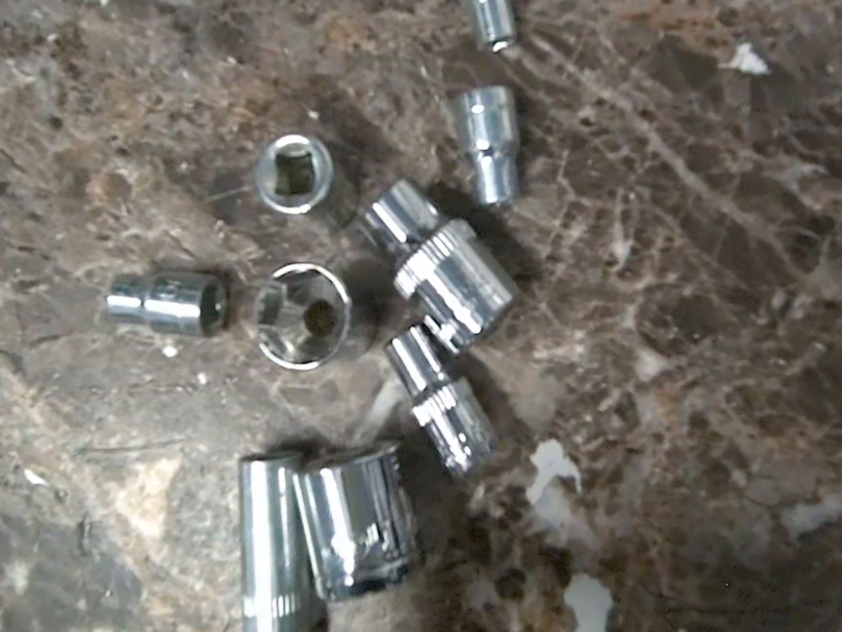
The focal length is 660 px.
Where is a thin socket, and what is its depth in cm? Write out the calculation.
Pixel: (175, 304)
Endpoints: (105, 300), (226, 306)
Size in the image = sqrt((226 - 105)^2 + (306 - 300)^2) = 121 px
Actual size ≈ 2.2 cm
Depth = focal length * actual size / size in the image = 660 * 2.2 / 121 = 12.0 cm
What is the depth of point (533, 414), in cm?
12.2
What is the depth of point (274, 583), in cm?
11.3
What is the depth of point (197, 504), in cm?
12.6
